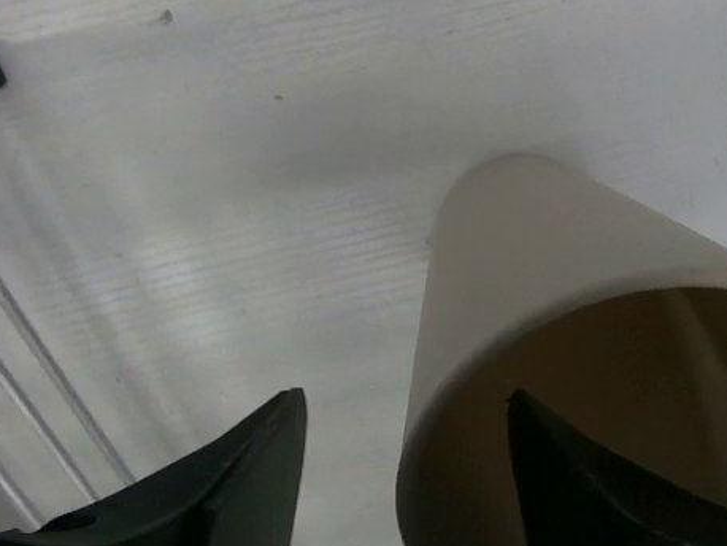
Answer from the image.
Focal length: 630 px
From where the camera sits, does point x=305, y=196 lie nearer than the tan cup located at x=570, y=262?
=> no
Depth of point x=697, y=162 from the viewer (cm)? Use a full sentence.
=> The range from the camera to point x=697, y=162 is 20.4 centimetres.
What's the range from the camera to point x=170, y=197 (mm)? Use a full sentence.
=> The depth of point x=170, y=197 is 217 millimetres.
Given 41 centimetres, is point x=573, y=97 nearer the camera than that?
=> yes
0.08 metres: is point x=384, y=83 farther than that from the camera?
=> yes
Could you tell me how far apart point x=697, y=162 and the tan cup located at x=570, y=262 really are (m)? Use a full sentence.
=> Point x=697, y=162 and the tan cup located at x=570, y=262 are 0.135 metres apart.
